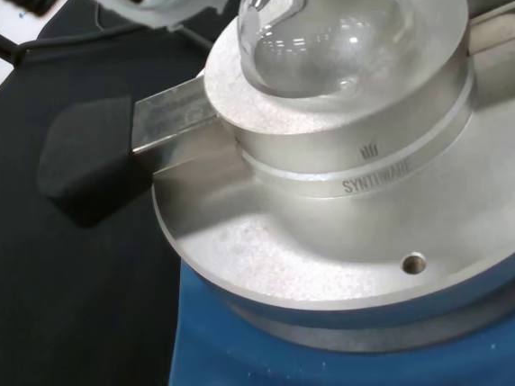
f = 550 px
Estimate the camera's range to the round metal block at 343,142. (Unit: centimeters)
Maybe 14.2 centimetres.

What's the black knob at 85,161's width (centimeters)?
Just about 3.0 centimetres.

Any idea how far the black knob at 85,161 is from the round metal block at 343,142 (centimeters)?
Just about 8.0 centimetres.

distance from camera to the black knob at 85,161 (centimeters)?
Estimated at 16.8 centimetres.

